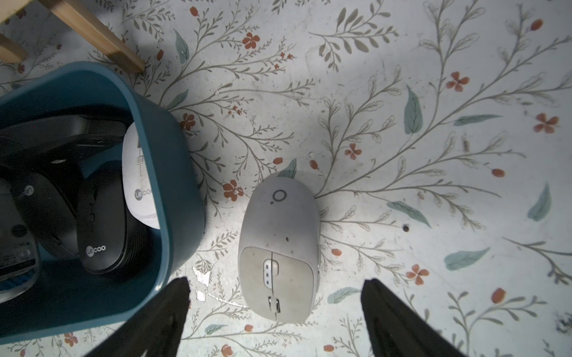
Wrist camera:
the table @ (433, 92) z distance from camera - 154 mm
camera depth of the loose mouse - 141 mm
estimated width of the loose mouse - 60 mm
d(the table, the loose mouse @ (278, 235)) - 155 mm
